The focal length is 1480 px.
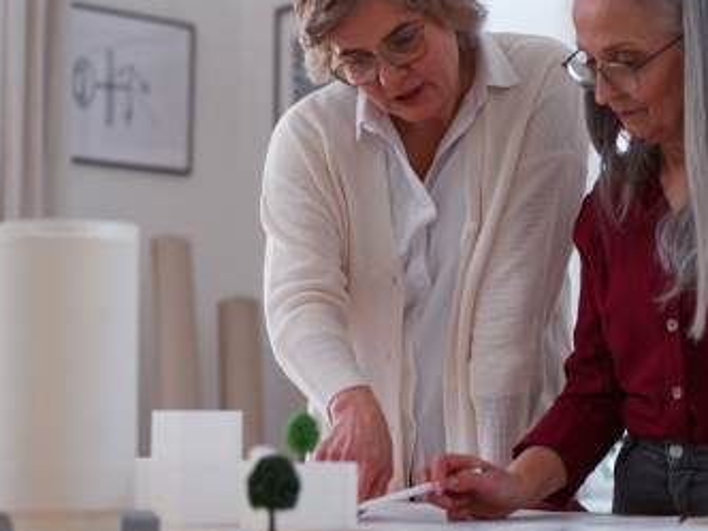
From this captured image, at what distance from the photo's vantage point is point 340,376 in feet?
6.85

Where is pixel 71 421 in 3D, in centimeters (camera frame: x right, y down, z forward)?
(-23, 13, 125)

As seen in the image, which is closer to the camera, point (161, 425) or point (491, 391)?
point (161, 425)

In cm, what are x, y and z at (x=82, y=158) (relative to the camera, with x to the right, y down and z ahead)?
(-87, -34, 480)

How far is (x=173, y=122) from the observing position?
16.5 ft

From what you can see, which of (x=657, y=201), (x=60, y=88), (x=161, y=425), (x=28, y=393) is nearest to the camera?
(x=28, y=393)

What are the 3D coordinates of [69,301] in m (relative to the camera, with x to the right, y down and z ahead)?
(-0.24, 0.03, 1.25)

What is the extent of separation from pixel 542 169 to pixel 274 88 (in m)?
2.87

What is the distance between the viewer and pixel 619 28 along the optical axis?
70.6 inches

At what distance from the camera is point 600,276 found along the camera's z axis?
1.94m

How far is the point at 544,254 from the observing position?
7.35ft

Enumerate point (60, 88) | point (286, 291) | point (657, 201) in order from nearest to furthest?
point (657, 201)
point (286, 291)
point (60, 88)

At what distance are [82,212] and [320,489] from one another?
348 cm

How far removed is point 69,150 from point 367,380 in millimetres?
2570

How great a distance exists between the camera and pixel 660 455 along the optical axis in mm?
1819

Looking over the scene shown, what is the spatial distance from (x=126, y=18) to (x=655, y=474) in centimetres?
347

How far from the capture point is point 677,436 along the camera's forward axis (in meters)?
1.80

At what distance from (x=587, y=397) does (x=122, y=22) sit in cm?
333

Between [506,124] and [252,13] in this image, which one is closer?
[506,124]

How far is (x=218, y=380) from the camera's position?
5019mm

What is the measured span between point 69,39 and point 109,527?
3.62 meters

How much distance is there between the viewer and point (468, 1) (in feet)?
7.38
